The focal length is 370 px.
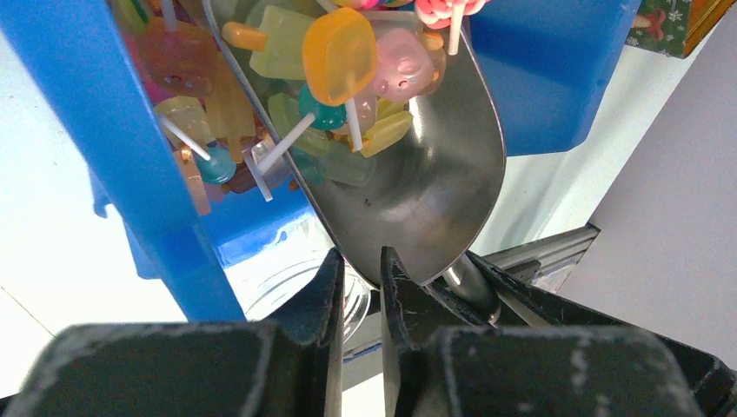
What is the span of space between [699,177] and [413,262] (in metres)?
0.62

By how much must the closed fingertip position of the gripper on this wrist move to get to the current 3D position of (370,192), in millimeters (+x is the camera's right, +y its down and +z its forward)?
(2, -26, 28)

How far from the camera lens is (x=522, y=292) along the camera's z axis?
0.19m

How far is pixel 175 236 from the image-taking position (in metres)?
0.07

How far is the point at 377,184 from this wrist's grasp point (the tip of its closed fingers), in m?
0.04

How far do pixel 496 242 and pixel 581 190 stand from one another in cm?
17.5

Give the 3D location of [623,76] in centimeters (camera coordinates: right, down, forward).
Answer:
(27.2, -14.3, 39.9)

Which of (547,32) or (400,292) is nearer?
(400,292)

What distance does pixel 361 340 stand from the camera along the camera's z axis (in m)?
0.37

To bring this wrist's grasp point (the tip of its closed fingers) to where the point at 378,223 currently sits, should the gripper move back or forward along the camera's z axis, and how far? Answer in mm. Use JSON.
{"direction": "forward", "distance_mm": 30}

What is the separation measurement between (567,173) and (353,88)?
16.36 inches

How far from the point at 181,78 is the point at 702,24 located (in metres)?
0.42

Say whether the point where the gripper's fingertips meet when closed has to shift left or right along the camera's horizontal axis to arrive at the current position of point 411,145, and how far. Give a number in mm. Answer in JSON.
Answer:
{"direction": "right", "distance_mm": 22}

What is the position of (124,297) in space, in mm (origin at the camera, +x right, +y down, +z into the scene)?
(-131, 47, 196)

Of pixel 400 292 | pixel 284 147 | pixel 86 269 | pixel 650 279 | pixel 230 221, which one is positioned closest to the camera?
pixel 400 292

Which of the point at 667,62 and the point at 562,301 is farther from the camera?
the point at 667,62

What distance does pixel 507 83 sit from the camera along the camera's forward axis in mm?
154

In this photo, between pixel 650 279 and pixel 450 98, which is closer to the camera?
pixel 450 98

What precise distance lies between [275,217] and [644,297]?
0.72m

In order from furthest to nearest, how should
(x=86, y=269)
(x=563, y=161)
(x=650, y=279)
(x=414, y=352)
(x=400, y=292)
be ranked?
(x=650, y=279) > (x=563, y=161) > (x=86, y=269) > (x=400, y=292) > (x=414, y=352)

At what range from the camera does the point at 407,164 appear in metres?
0.18

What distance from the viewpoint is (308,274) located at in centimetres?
27.3

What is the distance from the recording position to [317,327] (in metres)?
0.07

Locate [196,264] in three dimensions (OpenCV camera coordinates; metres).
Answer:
(-0.035, 0.011, 0.075)

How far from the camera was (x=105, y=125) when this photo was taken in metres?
0.05

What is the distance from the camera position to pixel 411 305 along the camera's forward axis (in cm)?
8.7

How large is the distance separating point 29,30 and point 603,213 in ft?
2.58
